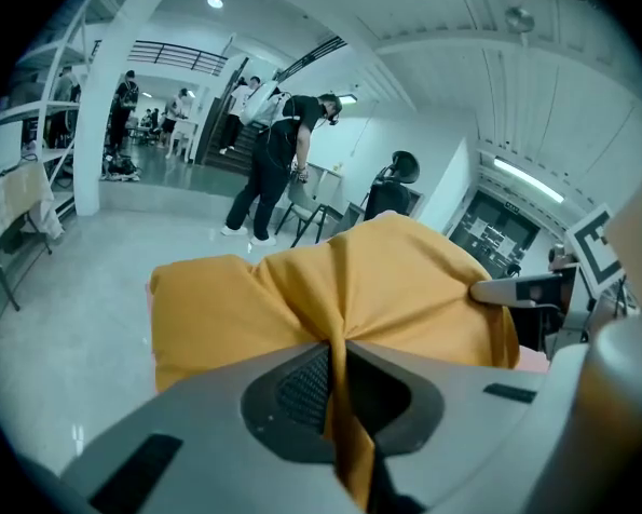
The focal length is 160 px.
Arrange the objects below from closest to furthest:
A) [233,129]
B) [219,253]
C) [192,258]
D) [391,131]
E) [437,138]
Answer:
[192,258] → [219,253] → [437,138] → [391,131] → [233,129]

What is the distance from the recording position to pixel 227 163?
9.461 feet

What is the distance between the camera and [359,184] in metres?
2.713

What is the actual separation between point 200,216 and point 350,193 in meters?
2.360

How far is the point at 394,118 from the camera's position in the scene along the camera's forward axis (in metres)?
2.208

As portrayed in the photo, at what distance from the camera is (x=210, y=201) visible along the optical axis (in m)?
1.582

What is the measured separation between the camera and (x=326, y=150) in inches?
133.05

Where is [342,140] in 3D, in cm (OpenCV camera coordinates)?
(43.0, -247.6, 306.3)

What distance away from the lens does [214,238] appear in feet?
4.684

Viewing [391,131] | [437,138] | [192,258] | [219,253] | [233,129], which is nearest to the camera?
[192,258]

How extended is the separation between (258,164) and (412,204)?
1.933 metres

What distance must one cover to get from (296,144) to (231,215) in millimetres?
919

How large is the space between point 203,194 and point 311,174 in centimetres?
228.4

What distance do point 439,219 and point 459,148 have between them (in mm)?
1251

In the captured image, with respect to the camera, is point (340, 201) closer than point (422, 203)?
No

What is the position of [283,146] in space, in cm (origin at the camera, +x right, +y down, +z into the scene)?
(-29.2, -83.8, 110.3)

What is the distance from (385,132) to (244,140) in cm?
304.4

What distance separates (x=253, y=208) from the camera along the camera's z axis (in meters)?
1.867

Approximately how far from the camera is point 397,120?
2.167 meters

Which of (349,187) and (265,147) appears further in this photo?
(349,187)

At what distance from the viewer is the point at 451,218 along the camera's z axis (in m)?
3.137

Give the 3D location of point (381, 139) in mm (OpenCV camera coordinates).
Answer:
(1025, -2062, 2412)

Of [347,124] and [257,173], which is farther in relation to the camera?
[347,124]
